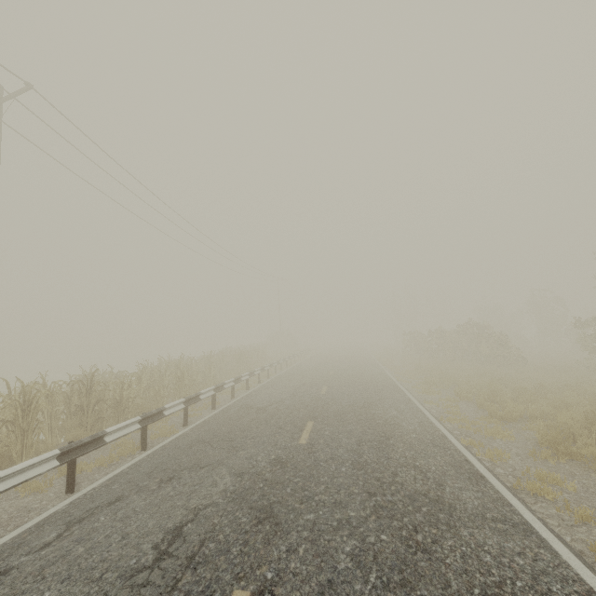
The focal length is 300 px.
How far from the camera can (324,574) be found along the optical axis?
3213 millimetres

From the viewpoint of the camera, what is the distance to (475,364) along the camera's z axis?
73.2ft

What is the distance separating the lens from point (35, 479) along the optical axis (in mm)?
6238

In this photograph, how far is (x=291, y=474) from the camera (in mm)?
5488

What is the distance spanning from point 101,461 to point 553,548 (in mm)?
8235

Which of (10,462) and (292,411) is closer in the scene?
(10,462)

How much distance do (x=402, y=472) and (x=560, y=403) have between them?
7503 mm

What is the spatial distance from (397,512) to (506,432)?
18.1ft

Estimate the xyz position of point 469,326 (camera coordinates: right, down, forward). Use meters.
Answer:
(14.36, 2.37, 24.91)

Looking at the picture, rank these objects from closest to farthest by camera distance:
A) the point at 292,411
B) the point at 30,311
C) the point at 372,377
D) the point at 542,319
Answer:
the point at 292,411 → the point at 372,377 → the point at 542,319 → the point at 30,311

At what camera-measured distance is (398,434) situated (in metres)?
7.63

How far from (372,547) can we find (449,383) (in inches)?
498

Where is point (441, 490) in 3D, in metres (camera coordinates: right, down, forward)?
(2.38, 3.19, 4.94)

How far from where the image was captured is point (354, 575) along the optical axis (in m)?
3.18

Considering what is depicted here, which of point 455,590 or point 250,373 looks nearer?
point 455,590

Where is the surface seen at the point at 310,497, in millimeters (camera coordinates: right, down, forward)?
(198, 3153, 4703)

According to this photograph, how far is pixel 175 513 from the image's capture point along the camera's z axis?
4410 mm

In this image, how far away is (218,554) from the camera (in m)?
3.54

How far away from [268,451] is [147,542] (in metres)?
3.12

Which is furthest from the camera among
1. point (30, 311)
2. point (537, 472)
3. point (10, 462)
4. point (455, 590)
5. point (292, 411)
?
point (30, 311)

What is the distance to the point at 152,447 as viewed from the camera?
25.4ft

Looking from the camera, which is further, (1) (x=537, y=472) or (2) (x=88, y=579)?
(1) (x=537, y=472)
